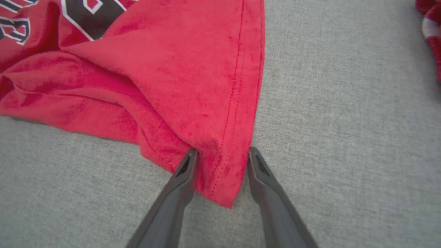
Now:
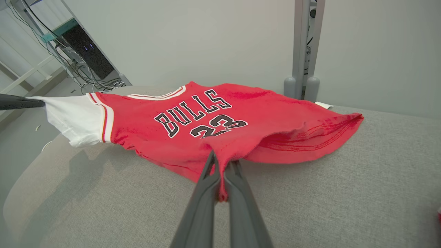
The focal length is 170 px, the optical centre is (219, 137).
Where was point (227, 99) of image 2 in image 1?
out of view
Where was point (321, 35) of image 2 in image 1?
out of view
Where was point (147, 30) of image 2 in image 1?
out of view
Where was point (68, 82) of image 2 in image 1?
out of view
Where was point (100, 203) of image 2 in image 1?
out of view
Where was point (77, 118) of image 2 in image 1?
out of view
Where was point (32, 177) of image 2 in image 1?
out of view
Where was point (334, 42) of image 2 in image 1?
out of view
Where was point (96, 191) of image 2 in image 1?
out of view
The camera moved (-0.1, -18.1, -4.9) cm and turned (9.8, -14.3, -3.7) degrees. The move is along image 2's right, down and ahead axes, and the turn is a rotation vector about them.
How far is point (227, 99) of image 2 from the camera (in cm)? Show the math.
In image 1: out of view, so can't triangulate
Depth ~ 37.3 cm
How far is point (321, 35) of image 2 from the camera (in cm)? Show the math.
In image 1: out of view, so can't triangulate
Depth ~ 43.9 cm
